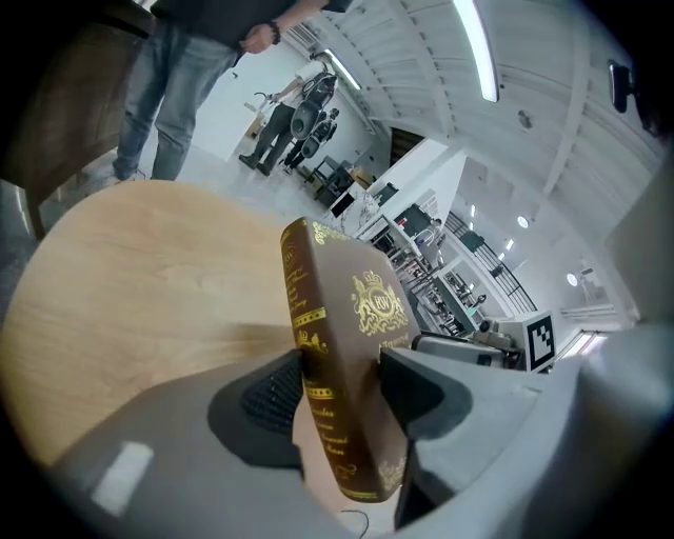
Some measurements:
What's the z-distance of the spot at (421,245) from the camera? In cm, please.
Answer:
221.0 centimetres.
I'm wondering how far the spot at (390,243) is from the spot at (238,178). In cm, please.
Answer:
228.0 centimetres.
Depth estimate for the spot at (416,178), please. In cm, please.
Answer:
221.9 centimetres.
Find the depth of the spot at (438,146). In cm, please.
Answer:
249.1 centimetres.
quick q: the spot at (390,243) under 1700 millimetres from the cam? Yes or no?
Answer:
No.
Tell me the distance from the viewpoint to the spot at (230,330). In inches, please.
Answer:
5.7 inches.
